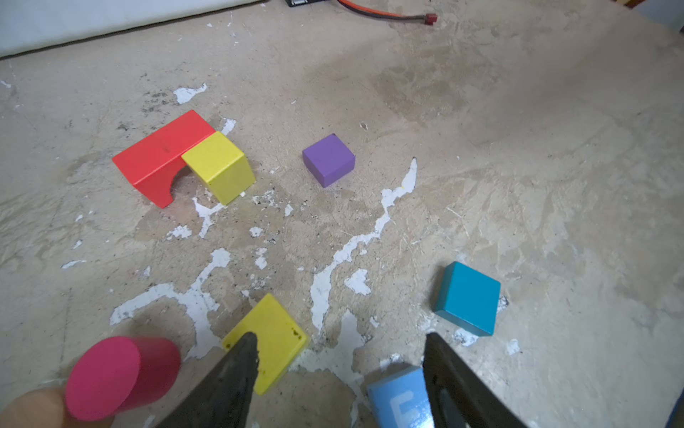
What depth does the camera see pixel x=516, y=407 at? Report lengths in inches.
Approximately 5.1in.
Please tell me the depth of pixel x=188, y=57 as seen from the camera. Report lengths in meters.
Approximately 0.251m.
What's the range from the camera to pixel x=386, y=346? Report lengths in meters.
Approximately 0.141m.
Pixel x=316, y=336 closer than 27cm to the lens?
Yes.
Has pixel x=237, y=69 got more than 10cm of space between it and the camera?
Yes.
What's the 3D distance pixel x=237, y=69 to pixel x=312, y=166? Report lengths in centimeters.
Approximately 14.8cm.
